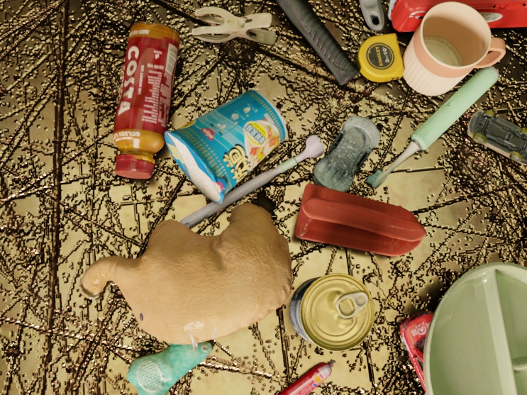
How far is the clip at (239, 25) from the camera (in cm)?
79.1
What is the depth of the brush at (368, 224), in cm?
73.9
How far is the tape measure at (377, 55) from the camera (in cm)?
81.4
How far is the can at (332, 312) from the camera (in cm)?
69.0
